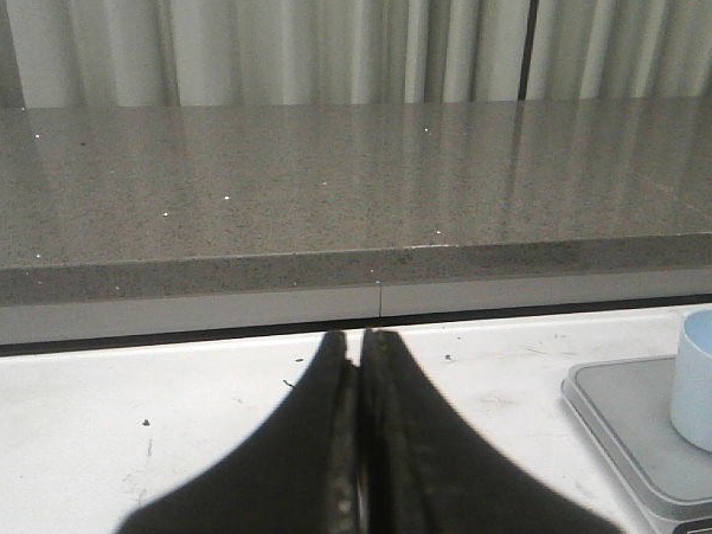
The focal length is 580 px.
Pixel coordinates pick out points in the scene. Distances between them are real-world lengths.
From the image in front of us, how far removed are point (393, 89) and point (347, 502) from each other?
1.17 m

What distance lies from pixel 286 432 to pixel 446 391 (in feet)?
1.55

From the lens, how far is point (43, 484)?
0.45 meters

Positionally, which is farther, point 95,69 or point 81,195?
point 95,69

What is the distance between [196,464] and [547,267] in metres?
0.39

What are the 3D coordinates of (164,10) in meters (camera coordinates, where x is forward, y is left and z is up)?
(1.067, 0.355, 0.475)

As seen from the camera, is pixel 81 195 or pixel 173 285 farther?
pixel 81 195

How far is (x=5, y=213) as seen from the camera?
0.65m

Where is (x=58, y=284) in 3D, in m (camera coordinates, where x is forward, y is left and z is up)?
(0.557, 0.280, -0.016)

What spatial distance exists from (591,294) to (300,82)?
71.8 cm

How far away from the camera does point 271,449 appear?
0.07m

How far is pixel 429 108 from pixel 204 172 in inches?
20.30

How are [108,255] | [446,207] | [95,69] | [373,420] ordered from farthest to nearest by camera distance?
1. [95,69]
2. [446,207]
3. [108,255]
4. [373,420]

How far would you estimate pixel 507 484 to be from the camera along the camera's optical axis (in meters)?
0.07

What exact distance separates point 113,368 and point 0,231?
0.651 feet

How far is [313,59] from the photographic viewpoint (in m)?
1.12

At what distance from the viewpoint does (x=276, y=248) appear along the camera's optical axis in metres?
0.58

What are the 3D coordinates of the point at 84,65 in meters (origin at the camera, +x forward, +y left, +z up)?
(1.089, 0.508, 0.378)

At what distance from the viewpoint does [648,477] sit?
403mm

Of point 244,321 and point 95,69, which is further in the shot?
point 95,69

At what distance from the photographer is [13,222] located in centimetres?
63.5

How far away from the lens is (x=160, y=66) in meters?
1.11

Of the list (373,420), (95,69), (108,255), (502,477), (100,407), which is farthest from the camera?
(95,69)
